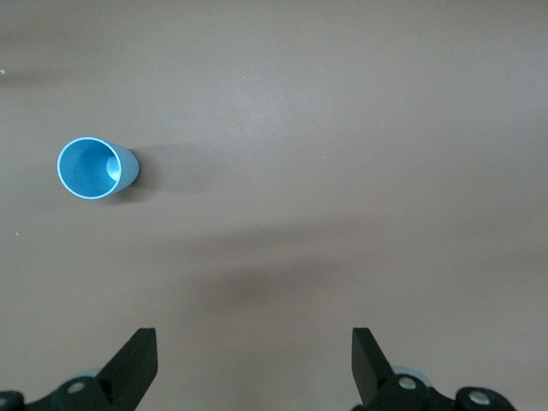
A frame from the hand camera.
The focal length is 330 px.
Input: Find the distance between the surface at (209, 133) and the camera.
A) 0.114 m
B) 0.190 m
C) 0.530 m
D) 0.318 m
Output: C
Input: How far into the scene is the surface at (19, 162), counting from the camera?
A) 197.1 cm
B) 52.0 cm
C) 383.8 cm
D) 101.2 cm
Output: B
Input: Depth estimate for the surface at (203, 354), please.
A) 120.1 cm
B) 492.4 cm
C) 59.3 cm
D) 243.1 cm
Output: C
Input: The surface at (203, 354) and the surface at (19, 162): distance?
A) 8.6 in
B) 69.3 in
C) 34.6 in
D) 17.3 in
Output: D
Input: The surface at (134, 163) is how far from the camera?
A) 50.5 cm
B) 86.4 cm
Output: A
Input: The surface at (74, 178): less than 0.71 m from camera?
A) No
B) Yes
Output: B
